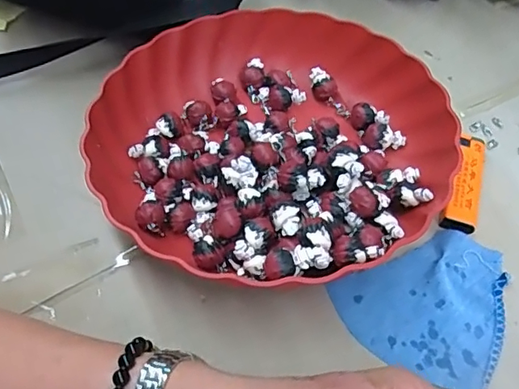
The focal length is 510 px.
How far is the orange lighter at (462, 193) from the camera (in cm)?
36.8
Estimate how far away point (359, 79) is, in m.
0.341
